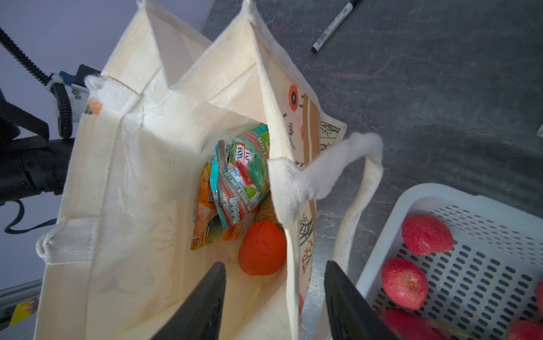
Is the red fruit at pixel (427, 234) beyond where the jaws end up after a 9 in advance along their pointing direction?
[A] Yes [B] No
[B] No
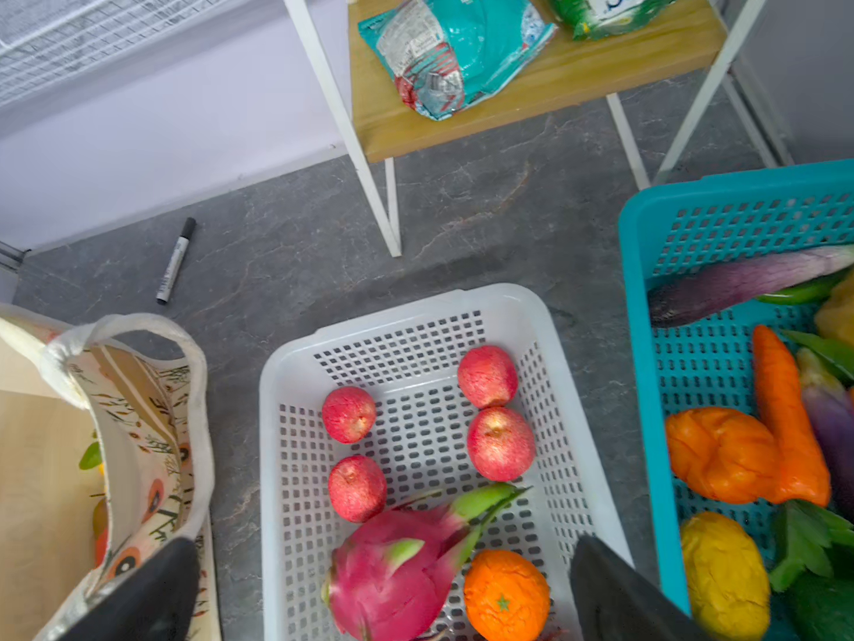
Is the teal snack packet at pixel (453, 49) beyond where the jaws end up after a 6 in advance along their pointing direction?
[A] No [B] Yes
[B] Yes
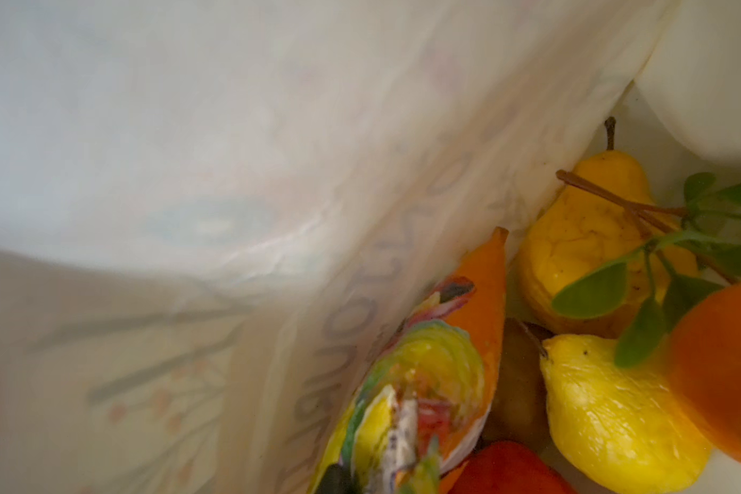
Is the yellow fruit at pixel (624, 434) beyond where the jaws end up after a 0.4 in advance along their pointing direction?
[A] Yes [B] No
[A] Yes
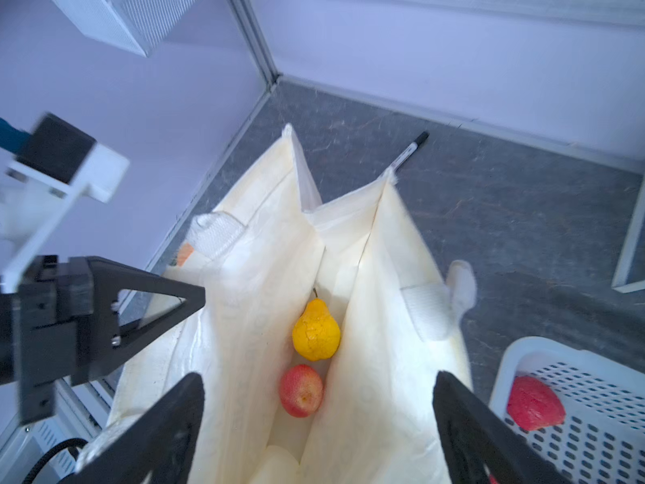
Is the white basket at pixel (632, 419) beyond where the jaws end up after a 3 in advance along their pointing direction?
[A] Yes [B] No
[A] Yes
